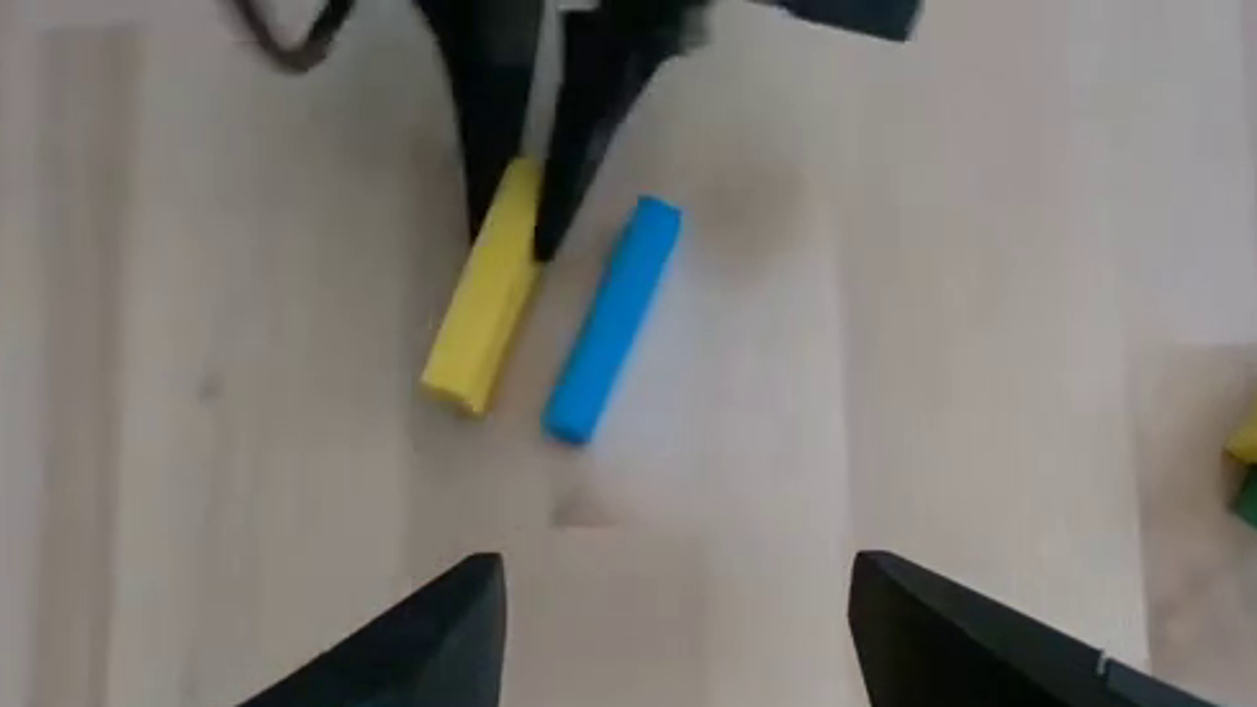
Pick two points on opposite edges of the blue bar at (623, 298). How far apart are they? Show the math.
True size: about 7.8 cm
Edge pixels: (562, 438), (665, 202)
Size in pixels = sqrt((665 - 562)^2 + (438 - 202)^2) = 257 px
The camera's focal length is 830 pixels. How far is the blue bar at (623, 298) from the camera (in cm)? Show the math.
Distance from the camera = focal length * true size / size in pixels = 830 * 7.8 / 257 = 25.2 cm
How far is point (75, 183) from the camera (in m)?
0.277
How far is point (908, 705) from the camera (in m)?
0.090
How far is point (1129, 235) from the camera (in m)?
0.275
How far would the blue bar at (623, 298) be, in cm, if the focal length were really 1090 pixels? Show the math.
Distance from the camera = focal length * true size / size in pixels = 1090 * 7.8 / 257 = 33.1 cm
